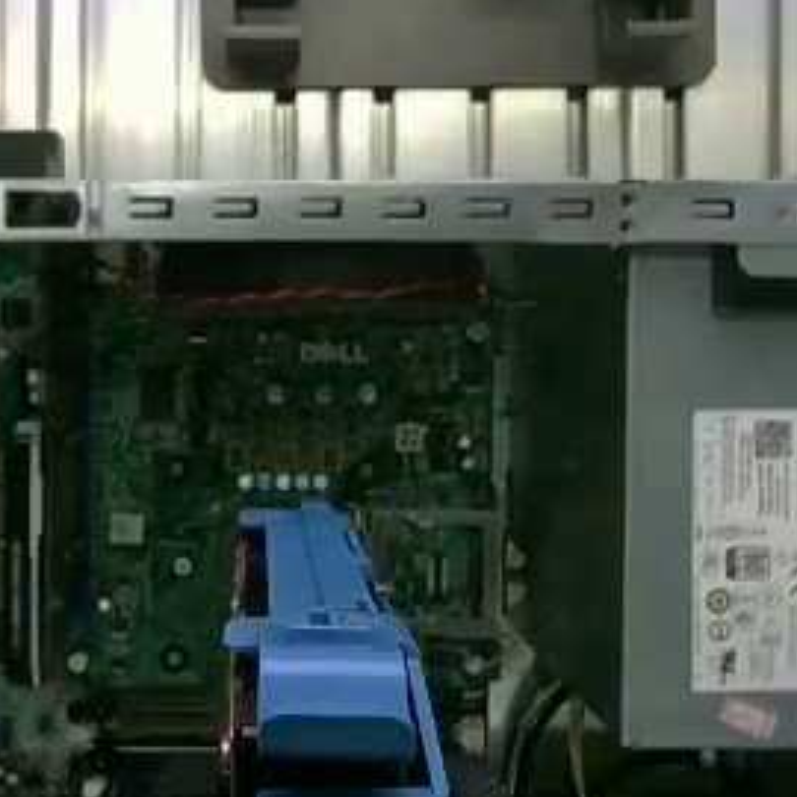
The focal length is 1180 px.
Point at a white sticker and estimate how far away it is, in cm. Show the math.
Position in the image: (771, 526)
Edge pixels: (770, 408), (770, 692)
Size in pixels = 692 - 408 = 284 px
True size: about 7.8 cm
Depth = focal length * true size / size in pixels = 1180 * 7.8 / 284 = 32.4 cm
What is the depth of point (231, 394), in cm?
46.3
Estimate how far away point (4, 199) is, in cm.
30.7
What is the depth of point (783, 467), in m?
0.32
